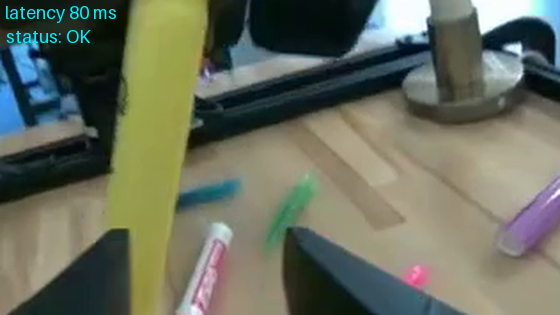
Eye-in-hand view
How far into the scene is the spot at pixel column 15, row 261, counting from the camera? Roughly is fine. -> 43 centimeters
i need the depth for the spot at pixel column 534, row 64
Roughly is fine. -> 56 centimeters
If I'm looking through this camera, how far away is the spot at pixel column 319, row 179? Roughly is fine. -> 48 centimeters
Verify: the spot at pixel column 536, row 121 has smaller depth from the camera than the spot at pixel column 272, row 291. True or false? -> False
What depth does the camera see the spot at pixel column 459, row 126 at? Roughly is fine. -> 52 centimeters
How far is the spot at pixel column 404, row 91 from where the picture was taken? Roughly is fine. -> 56 centimeters
